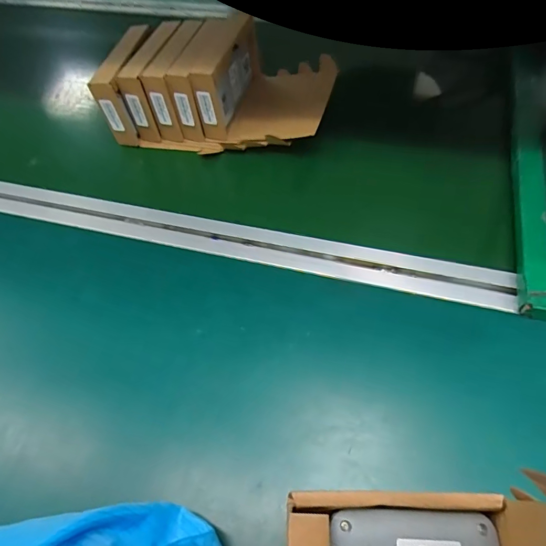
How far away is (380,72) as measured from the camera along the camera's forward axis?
2.281ft

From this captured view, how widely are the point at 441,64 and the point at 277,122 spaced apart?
375 mm

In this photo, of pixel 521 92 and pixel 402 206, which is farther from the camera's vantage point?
pixel 402 206

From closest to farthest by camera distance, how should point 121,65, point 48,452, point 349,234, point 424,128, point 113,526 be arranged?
point 113,526, point 48,452, point 121,65, point 424,128, point 349,234

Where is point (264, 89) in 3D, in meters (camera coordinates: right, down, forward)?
(-0.010, -0.225, 0.507)

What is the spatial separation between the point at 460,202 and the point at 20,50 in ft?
4.49

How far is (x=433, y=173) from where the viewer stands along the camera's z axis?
2.481ft

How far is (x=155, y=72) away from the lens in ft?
1.36

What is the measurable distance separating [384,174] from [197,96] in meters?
0.45

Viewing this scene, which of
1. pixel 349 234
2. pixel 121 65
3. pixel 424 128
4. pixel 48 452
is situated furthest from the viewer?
pixel 349 234

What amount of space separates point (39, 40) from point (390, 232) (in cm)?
128.7

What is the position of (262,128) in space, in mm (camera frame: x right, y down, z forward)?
(-12, -166, 475)

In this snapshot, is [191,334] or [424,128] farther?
[424,128]

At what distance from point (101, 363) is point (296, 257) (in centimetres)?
19.4

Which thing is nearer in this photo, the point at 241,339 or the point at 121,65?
the point at 241,339

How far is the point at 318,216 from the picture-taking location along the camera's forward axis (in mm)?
800

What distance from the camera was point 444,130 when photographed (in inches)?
28.45

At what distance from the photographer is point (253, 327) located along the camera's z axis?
0.34 meters

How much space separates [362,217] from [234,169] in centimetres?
37.8

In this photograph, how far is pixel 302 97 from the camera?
0.49 metres

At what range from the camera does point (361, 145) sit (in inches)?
29.81

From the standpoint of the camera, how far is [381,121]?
0.74m

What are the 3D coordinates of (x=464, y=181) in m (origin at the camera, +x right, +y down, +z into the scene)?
(0.344, -0.163, 0.741)
